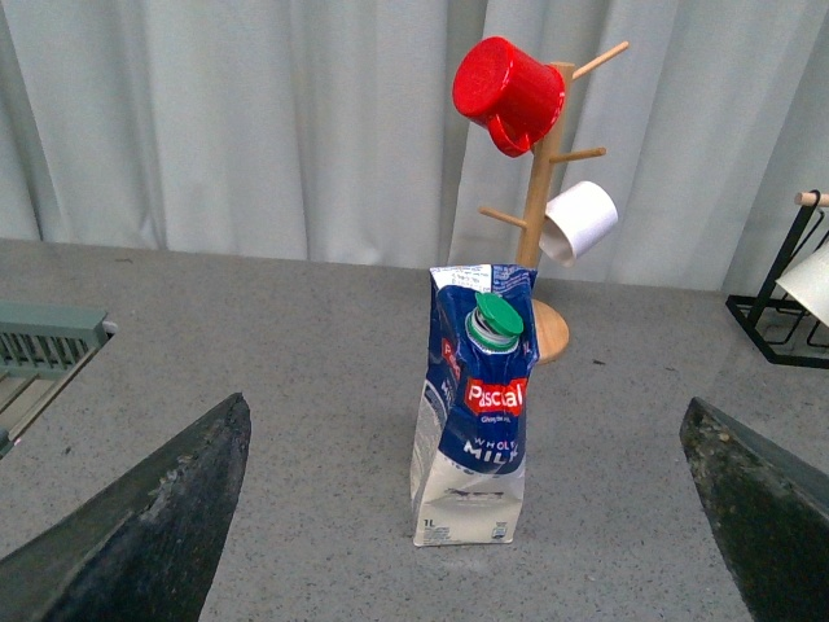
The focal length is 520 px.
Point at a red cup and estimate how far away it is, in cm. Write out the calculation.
Pixel: (505, 91)
Opposite edges: (468, 53), (549, 129)
Size in pixels = sqrt((549 - 468)^2 + (129 - 53)^2) = 111 px
Real size: about 9.3 cm
Distance = focal length * real size / size in pixels = 520 * 9.3 / 111 = 43.6 cm
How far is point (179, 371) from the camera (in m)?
0.524
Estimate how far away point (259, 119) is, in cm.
62.9
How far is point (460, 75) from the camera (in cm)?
43.6
